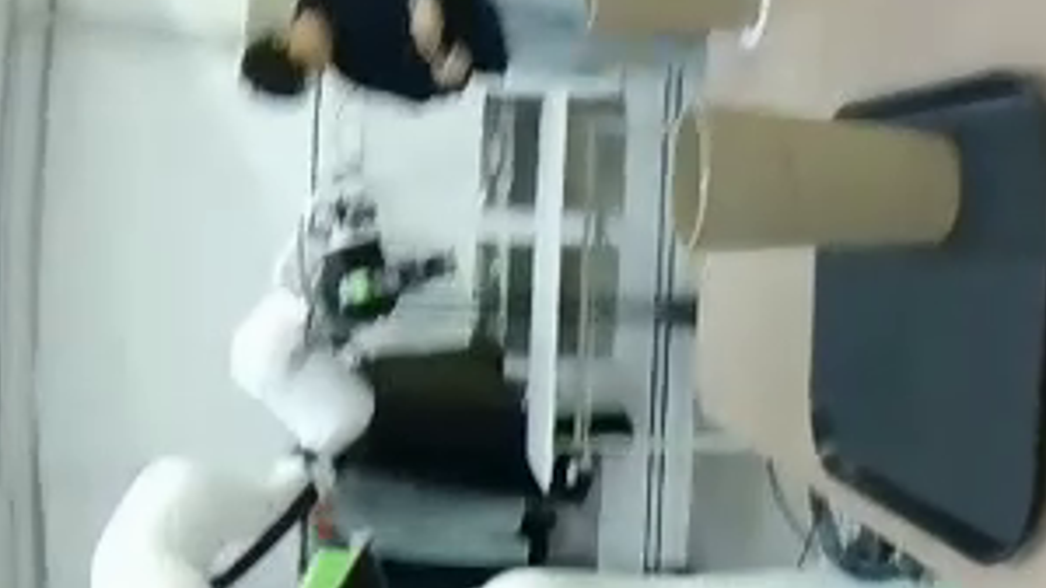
**Determine the length of the tan cup located at [760, 176]. [metres]**
0.169m.

**Does the tan cup located at [760, 176] have a width larger than 0.03m? True or false?**
True.

**what is distance of the tan cup located at [760, 176] to the camera
[metres]**
0.677m.

